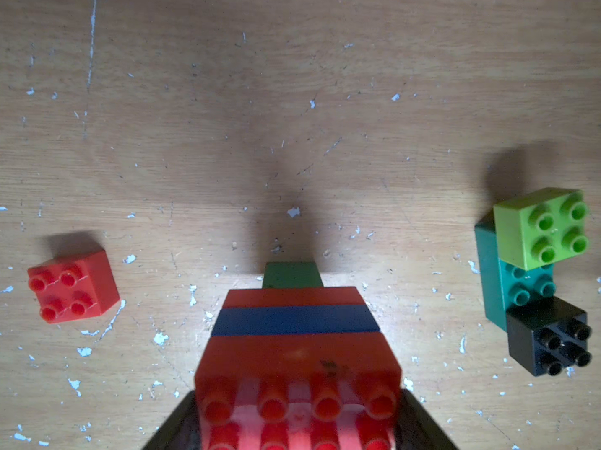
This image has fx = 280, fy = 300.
Q1. If the blue brick at (337, 317) were pushed straight toward the lime brick at (538, 220), which way would it move from the camera's view, right or left?
A1. right

Q2. If the lime brick at (538, 220) got shoved toward the blue brick at (337, 317), would it move to the right from the camera's view?
A2. no

